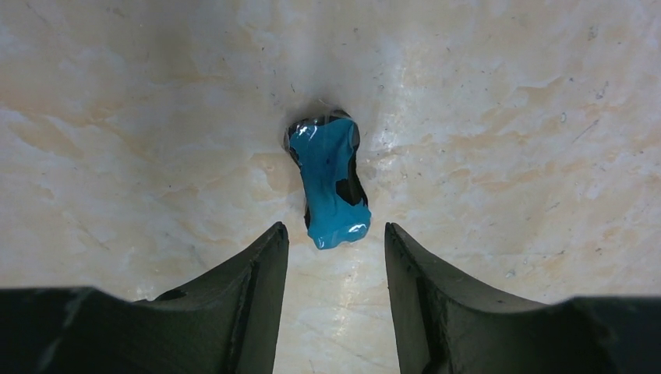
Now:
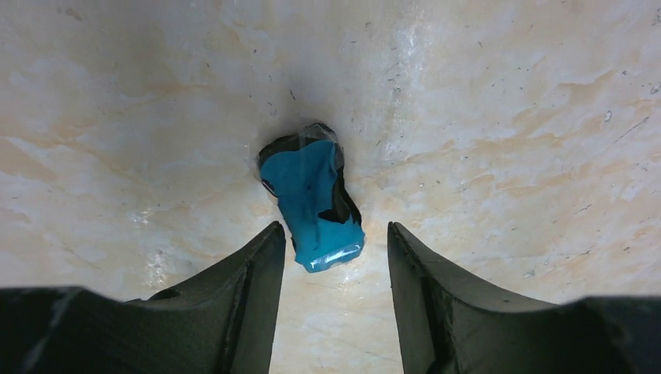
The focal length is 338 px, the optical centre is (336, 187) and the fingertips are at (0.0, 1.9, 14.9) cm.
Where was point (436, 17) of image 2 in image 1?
[411, 26]
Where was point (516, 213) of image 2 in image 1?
[492, 209]
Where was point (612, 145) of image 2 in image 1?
[570, 145]
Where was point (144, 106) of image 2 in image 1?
[167, 92]
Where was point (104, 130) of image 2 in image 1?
[131, 113]
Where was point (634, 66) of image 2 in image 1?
[579, 74]
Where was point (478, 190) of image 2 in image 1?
[456, 184]
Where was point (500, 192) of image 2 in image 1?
[476, 186]
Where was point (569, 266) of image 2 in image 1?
[547, 267]
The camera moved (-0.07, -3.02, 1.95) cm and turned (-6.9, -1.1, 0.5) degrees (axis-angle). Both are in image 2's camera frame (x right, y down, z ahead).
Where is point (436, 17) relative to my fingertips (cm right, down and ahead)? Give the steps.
Same point in image 1: (411, 26)
Lens distortion: small
With the camera's turn undone = (411, 26) rotated by (6.9, 1.1, -0.5) degrees = (422, -29)
Parallax in y = -29 - 17 = -46 px
Pixels from centre = -29 - 187 = -216 px
Depth = (focal length * move down - pixels from centre * move ahead) / parallax = (338 * (-3.02) - (-216) * 1.95) / (-46) = (-1020.76 - (-421.2)) / (-46) = -599.56 / (-46) = 13.0 cm
Right of the camera = (x - centre x) * depth / focal length = (436 - 336) * 13.0 / 338 = 3.8 cm
Down from the camera = (y - centre y) * depth / focal length = (17 - 187) * 13.0 / 338 = -6.5 cm
From the fingertips = (right, down, depth) - fingertips = (3.8, -6.5, 13.0) - (0.0, 1.9, 14.9) = (3.8, -8.4, -1.9) cm
Between the fingers? no
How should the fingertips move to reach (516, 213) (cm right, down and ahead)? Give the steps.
Same point in image 1: (492, 209)
Lens distortion: small
With the camera's turn undone = (492, 209) rotated by (6.9, 1.1, -0.5) degrees = (500, 167)
Parallax in y = 167 - 213 = -46 px
Pixels from centre = 167 - 187 = -20 px
Depth = (focal length * move down - pixels from centre * move ahead) / parallax = (338 * (-3.02) - (-20) * 1.95) / (-46) = (-1020.76 - (-39)) / (-46) = -981.76 / (-46) = 21.3 cm
Right of the camera ≈ 11.5 cm
Down from the camera ≈ 1.7 cm
From the fingertips = (right, down, depth) - fingertips = (11.5, 1.7, 21.3) - (0.0, 1.9, 14.9) = (11.5, -0.2, 6.4) cm
Between the fingers? no
